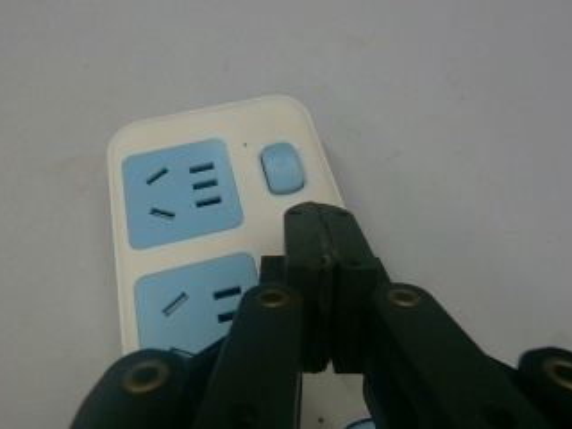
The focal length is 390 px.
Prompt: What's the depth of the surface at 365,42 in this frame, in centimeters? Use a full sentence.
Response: The distance from the camera to the surface at 365,42 is 19.2 cm.

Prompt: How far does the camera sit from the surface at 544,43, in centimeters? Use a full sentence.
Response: Along the camera's viewing axis, the surface at 544,43 is 19.4 cm out.

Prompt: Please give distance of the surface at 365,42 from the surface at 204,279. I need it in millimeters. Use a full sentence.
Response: The real-world distance between the surface at 365,42 and the surface at 204,279 is approximately 147 mm.

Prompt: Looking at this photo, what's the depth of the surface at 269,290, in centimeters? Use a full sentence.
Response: The z-distance from the camera to the surface at 269,290 is 7.3 cm.

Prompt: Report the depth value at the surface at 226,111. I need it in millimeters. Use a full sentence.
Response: The estimated depth of the surface at 226,111 from the camera is 134 mm.

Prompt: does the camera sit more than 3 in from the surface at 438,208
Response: Yes.

